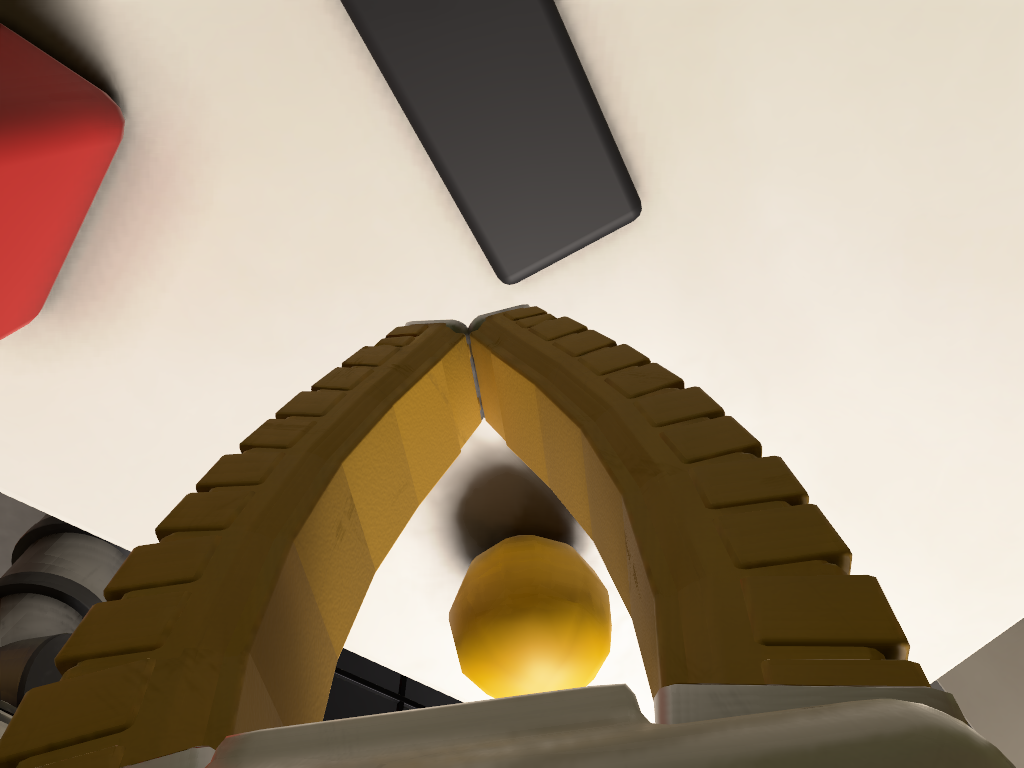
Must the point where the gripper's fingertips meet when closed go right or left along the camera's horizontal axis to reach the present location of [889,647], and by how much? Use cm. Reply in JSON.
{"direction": "right", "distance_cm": 4.5}

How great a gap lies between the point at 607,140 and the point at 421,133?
0.09 metres

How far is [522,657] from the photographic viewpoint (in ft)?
1.11

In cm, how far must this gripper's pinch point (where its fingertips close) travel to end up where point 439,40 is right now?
17.9

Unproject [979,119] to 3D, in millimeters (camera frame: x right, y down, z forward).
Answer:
(228, -129, 315)

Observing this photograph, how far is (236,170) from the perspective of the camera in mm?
309

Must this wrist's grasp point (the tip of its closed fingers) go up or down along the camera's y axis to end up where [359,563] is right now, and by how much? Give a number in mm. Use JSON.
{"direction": "down", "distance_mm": 36}

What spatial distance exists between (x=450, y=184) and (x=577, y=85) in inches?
2.81

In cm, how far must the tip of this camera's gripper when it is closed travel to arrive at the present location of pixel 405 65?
17.7

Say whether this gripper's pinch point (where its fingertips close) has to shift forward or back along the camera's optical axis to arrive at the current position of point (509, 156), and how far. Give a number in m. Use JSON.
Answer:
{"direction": "forward", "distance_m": 0.129}

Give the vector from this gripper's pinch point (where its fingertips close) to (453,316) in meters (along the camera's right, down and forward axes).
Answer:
(-0.022, -0.032, 0.179)

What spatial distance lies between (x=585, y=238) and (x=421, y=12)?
0.12 meters

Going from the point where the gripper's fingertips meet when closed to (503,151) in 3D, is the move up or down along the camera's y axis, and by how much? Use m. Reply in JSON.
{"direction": "up", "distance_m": 0.102}

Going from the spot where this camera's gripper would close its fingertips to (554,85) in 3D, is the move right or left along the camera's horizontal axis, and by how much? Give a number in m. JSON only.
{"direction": "right", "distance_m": 0.028}

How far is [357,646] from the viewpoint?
451 mm

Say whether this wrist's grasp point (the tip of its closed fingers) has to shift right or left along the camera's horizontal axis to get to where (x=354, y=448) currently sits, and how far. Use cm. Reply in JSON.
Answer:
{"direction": "left", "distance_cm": 1.9}

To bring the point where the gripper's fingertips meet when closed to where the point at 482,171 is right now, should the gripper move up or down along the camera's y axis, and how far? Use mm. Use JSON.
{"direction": "up", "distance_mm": 94}

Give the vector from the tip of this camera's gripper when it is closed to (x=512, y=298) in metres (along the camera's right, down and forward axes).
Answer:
(0.010, -0.041, 0.176)

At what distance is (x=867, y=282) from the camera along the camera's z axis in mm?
350

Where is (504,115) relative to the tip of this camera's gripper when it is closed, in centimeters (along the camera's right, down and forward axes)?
(0.6, -11.6, 12.2)
